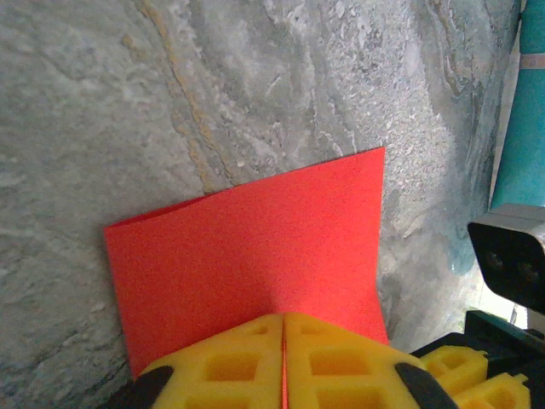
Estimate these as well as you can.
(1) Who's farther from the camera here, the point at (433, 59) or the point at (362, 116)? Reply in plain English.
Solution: The point at (433, 59) is deeper.
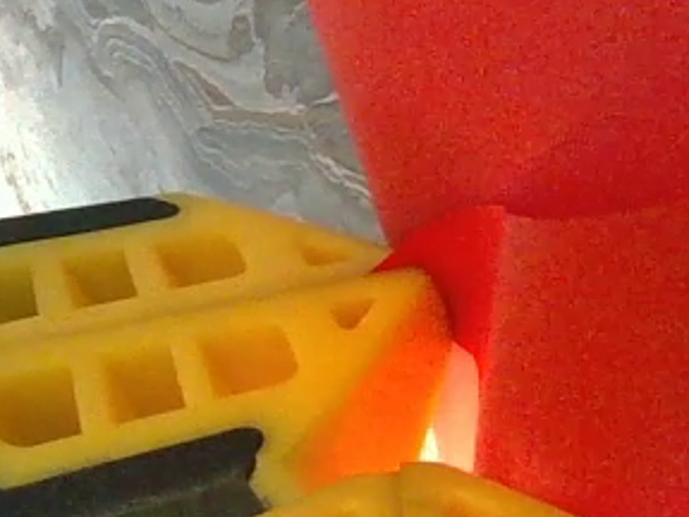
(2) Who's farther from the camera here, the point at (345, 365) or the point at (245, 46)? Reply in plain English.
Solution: The point at (245, 46) is deeper.
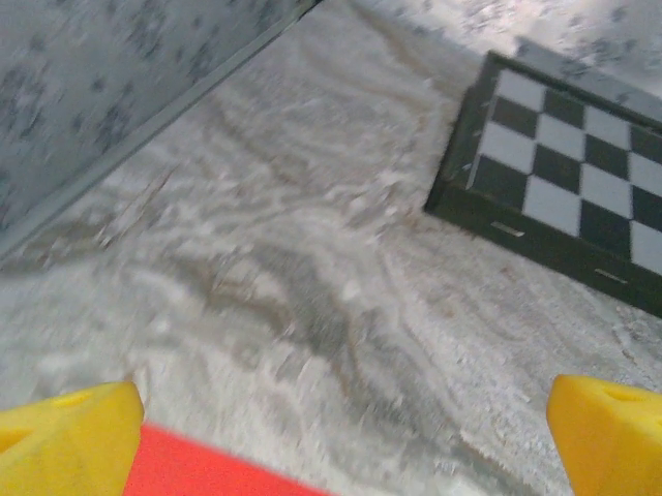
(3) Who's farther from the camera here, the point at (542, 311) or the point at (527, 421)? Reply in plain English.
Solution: The point at (542, 311) is deeper.
